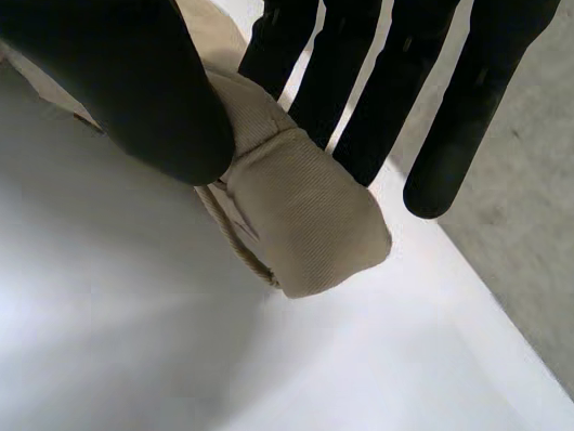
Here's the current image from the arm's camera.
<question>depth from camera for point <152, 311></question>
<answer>27.1 centimetres, roughly.</answer>
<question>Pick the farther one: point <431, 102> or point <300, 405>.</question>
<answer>Probably point <431, 102>.</answer>
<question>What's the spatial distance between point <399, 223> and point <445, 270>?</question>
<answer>8.8 centimetres or so.</answer>
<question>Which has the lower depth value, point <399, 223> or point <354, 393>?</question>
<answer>Point <354, 393> is closer to the camera.</answer>
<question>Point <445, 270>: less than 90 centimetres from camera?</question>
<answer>Yes</answer>
